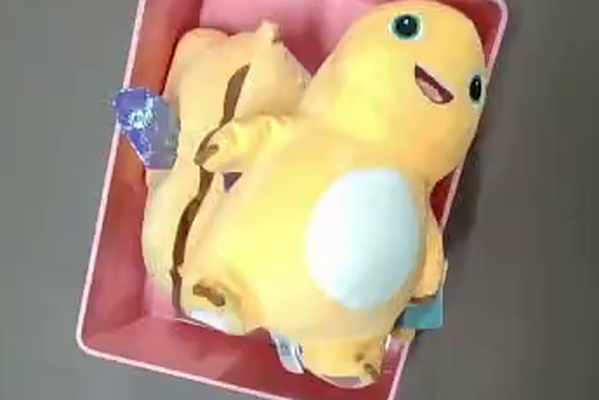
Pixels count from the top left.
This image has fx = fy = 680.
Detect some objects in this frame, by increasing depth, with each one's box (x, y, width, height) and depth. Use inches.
- yellow plush toy: [179, 0, 307, 383], 15.2 in
- white round object: [306, 169, 118, 142], 15.3 in
- purple foil wrapper: [111, 87, 68, 82], 17.3 in
- yellow plush toy: [142, 23, 167, 285], 18.0 in

